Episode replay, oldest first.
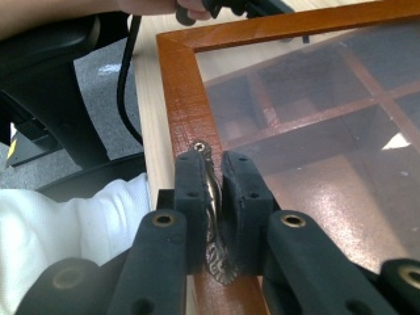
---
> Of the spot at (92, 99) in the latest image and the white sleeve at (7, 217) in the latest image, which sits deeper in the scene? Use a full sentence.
Of the pair the spot at (92, 99) in the latest image and the white sleeve at (7, 217) in the latest image, the one farther out is the spot at (92, 99) in the latest image.
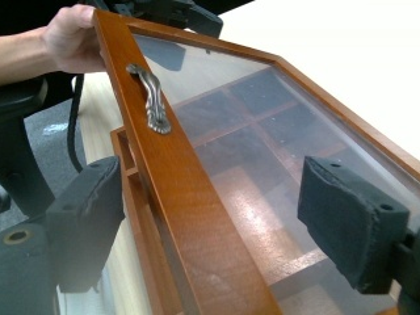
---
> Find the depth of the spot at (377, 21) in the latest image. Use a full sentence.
The z-distance from the camera to the spot at (377, 21) in the latest image is 17.2 in.
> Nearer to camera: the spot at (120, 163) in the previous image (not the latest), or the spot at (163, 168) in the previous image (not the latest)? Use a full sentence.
Between the spot at (120, 163) in the previous image (not the latest) and the spot at (163, 168) in the previous image (not the latest), the one that comes first in depth is the spot at (163, 168) in the previous image (not the latest).
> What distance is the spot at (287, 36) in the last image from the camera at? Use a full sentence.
The z-distance from the camera to the spot at (287, 36) in the last image is 17.9 in.
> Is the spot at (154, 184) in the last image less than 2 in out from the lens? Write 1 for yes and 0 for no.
0
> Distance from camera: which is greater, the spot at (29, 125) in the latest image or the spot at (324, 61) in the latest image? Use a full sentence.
Of the spot at (29, 125) in the latest image and the spot at (324, 61) in the latest image, the more distant from the viewpoint is the spot at (29, 125) in the latest image.
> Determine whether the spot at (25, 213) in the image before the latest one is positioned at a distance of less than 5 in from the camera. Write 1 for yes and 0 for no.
0
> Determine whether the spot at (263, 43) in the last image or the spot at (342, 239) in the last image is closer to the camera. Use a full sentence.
Weighing the spot at (263, 43) in the last image against the spot at (342, 239) in the last image for camera distance, the nearer is the spot at (342, 239) in the last image.
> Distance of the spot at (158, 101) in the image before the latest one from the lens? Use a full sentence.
The spot at (158, 101) in the image before the latest one is at a depth of 12.3 in.
